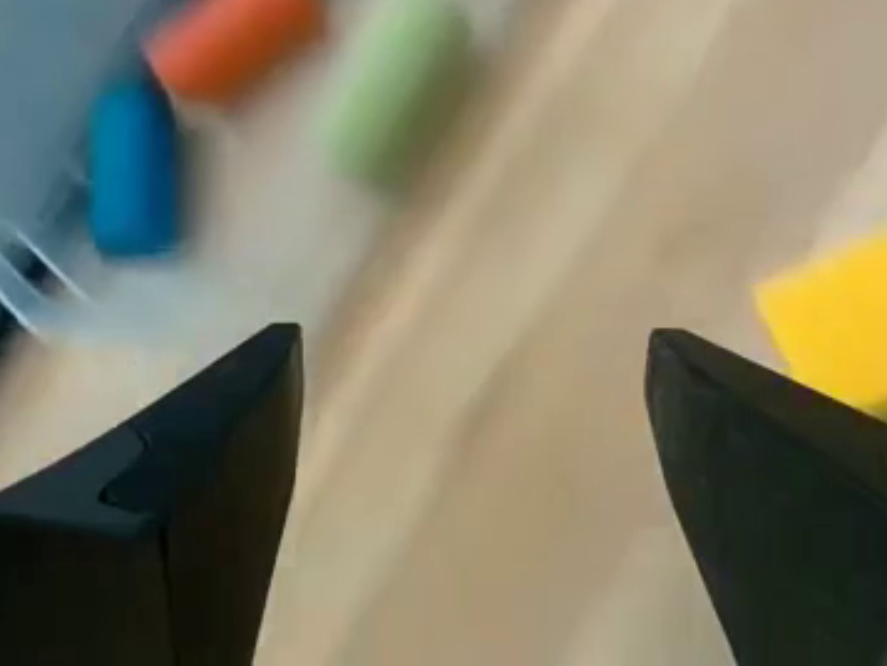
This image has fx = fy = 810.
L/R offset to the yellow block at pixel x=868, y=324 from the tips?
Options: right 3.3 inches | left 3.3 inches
right 3.3 inches
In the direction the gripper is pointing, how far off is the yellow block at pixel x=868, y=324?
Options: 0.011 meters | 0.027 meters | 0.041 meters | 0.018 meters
0.041 meters
